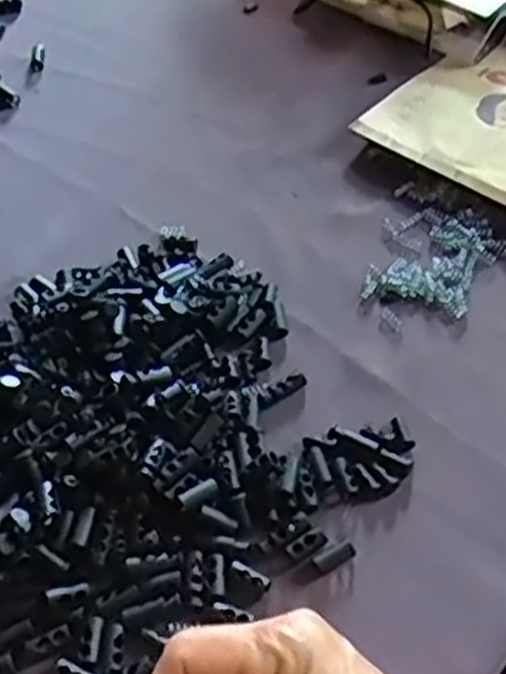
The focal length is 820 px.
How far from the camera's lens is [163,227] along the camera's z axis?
477mm

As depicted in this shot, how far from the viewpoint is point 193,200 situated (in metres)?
0.493

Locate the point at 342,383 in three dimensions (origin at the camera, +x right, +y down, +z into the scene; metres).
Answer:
(0.045, 0.023, 0.408)

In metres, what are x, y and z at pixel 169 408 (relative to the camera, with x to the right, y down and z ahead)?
(-0.039, 0.034, 0.391)

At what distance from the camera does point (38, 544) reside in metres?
0.358

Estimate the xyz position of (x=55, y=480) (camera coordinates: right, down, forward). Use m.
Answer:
(-0.086, 0.063, 0.368)

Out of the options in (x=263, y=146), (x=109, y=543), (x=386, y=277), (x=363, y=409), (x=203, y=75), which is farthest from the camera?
(x=203, y=75)

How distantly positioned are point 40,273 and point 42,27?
0.249 metres

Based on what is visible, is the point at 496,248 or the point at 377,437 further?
the point at 496,248

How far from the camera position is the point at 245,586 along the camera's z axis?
348 millimetres

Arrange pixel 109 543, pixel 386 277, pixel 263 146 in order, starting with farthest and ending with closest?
pixel 263 146 > pixel 386 277 > pixel 109 543

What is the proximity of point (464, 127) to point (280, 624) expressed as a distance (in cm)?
33.0

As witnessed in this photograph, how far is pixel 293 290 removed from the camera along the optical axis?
17.38 inches

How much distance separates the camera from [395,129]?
19.41 inches

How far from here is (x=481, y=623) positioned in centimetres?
33.9

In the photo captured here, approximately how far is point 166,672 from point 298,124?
1.159 feet

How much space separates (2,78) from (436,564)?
440 mm

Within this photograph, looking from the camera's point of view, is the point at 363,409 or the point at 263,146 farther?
the point at 263,146

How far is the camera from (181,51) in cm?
58.6

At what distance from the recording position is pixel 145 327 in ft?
1.344

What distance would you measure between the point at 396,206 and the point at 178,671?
293mm

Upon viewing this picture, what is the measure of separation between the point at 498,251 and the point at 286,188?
5.13 inches

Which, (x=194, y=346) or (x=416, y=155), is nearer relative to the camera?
(x=194, y=346)
